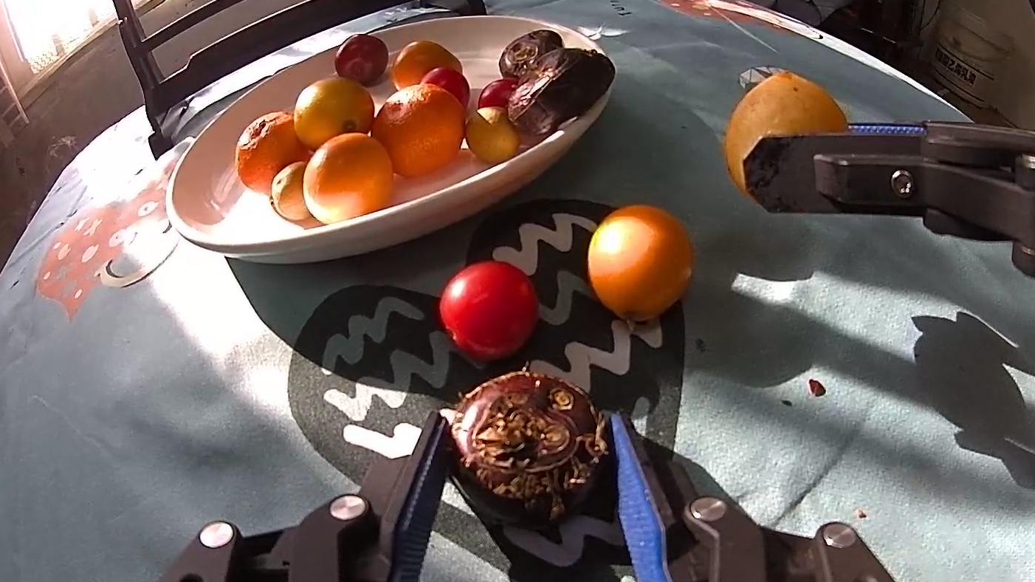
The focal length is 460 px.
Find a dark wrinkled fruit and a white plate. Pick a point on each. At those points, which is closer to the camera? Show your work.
Dark wrinkled fruit: at (532, 439), depth ≈ 10.8 cm
White plate: at (212, 210), depth ≈ 19.7 cm
Comparison: 10.8 < 19.7
Answer: dark wrinkled fruit
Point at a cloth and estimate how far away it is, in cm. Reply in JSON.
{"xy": [150, 386], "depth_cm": 14.4}
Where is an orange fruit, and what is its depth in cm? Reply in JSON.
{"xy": [417, 126], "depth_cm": 17.9}
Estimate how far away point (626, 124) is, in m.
0.23
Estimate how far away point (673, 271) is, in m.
0.13
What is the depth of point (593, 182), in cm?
20.1
